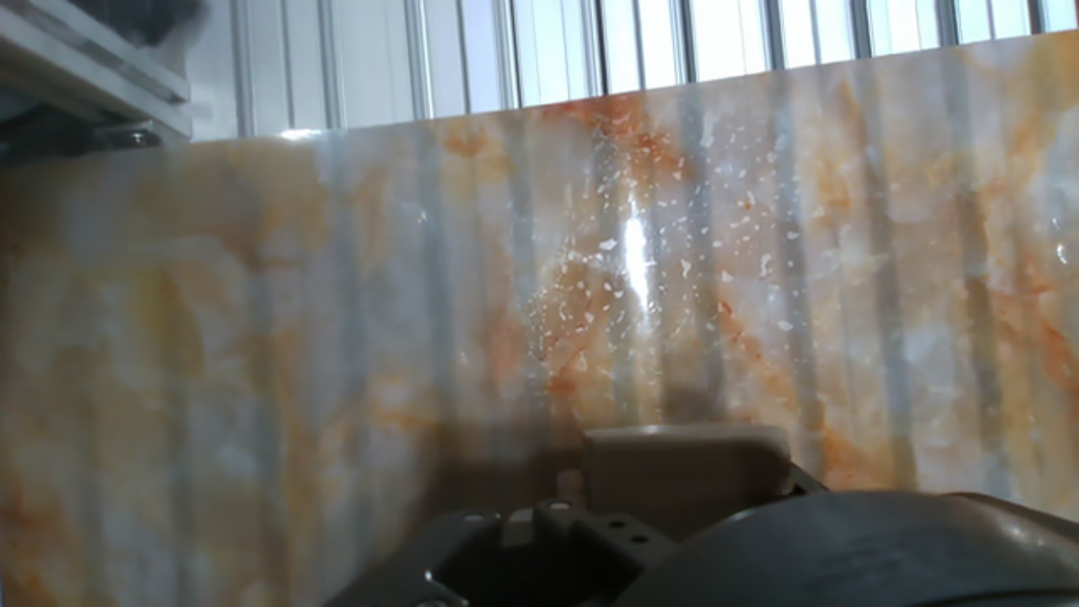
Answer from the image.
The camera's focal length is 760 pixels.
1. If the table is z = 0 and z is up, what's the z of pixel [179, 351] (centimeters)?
0.0 cm
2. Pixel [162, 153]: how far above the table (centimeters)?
1.7 cm
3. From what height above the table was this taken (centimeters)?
38.6 cm
